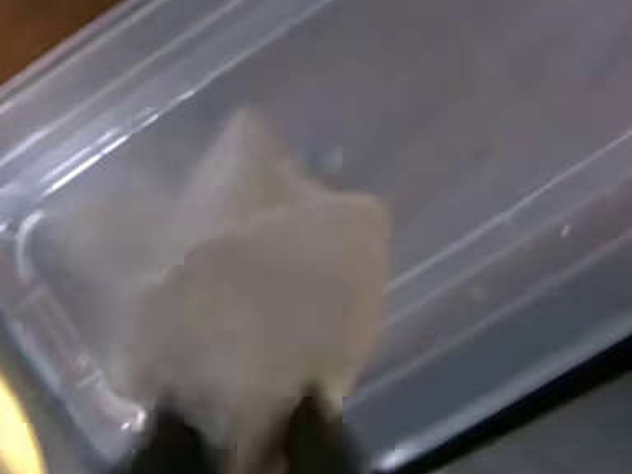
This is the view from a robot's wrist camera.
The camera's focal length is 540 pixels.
Range to the tub at (x=519, y=88)?
a) 9 inches b) 4 inches c) 6 inches d) 14 inches
a
the depth at the point at (x=514, y=275)?
a) 6 inches b) 10 inches
b
Quick one: depth of the point at (x=410, y=5)?
a) 9 inches b) 15 inches
a
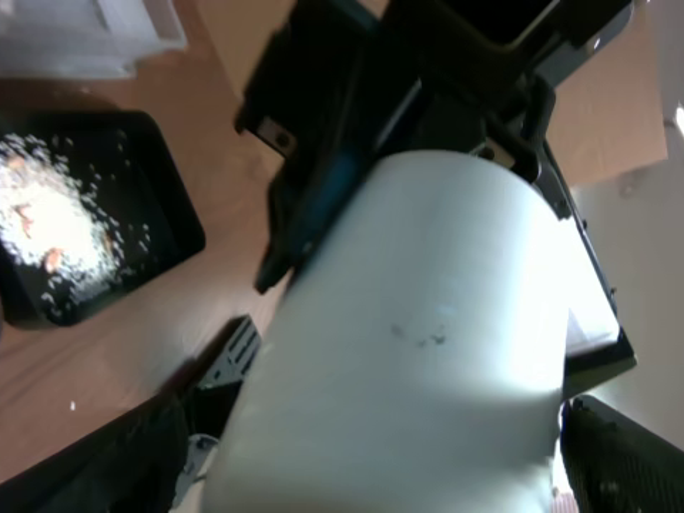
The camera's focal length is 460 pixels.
Range to the point at (x=298, y=391)? No need to be exact.
3 inches
the depth at the cup at (x=408, y=314)?
a) 30 inches b) 14 inches c) 7 inches d) 3 inches
d
Quick one: depth of the black tray at (x=67, y=214)?
a) 9 inches b) 19 inches
b
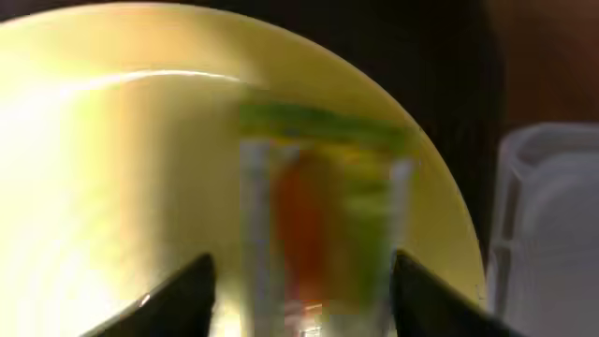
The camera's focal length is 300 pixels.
Range to the green-and-orange snack wrapper at (x=314, y=215)? No need to be exact.
4 inches
the depth at the point at (x=183, y=124)?
a) 4 inches b) 2 inches c) 1 inch
a
Quick one: depth of the point at (x=279, y=178)?
a) 4 inches b) 3 inches
a
